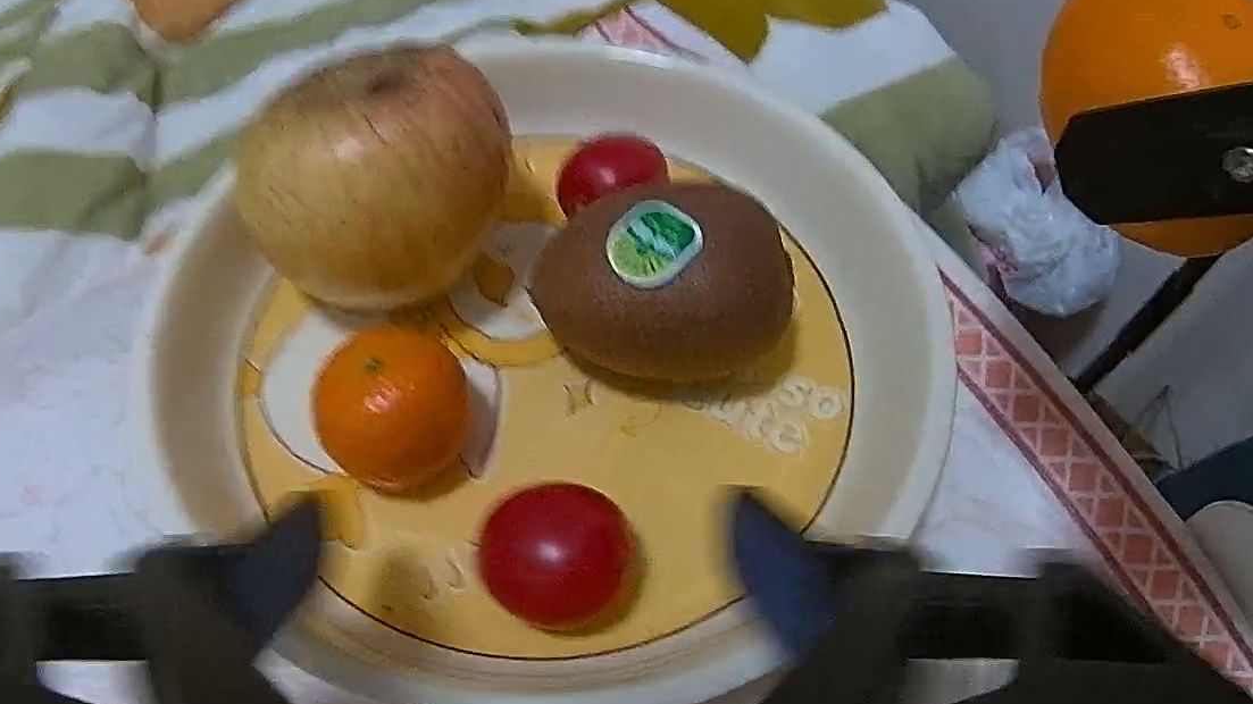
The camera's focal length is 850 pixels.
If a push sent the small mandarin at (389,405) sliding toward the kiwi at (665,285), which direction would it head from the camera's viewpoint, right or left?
Right
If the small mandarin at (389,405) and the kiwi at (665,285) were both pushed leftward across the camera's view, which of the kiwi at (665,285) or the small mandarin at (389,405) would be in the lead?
The small mandarin
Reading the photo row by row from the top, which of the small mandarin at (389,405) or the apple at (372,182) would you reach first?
The apple
